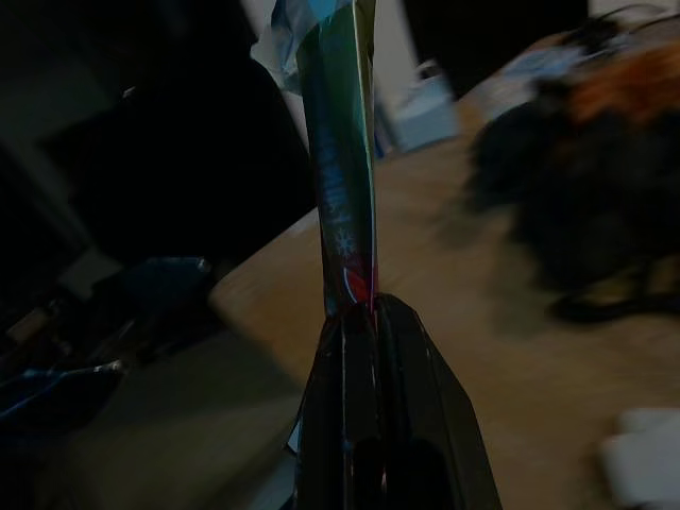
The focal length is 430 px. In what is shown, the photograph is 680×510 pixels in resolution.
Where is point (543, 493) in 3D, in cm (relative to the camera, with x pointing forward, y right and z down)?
(18.1, 8.6, 10.3)

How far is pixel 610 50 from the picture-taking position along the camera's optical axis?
56.2 cm

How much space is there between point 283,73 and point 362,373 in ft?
0.327

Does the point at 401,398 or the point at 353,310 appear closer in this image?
the point at 401,398

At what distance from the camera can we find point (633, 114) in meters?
0.283

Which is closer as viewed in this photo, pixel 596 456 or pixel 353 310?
pixel 353 310

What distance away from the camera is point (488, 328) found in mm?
269

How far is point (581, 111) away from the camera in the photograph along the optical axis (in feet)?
0.986

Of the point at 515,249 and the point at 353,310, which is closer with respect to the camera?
the point at 353,310

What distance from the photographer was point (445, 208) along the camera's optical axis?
0.403 metres

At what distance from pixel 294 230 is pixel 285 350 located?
211mm

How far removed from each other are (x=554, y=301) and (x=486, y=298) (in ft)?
0.139

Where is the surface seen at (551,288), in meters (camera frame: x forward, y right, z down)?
(0.275, 0.136, 0.024)

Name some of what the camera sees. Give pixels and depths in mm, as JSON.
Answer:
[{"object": "bag", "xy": [340, 181], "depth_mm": 108}]

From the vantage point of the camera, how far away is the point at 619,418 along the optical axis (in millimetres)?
197

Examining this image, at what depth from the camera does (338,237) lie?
0.359ft

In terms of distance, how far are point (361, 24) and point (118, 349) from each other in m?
0.186

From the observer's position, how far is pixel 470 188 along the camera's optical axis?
1.365 ft
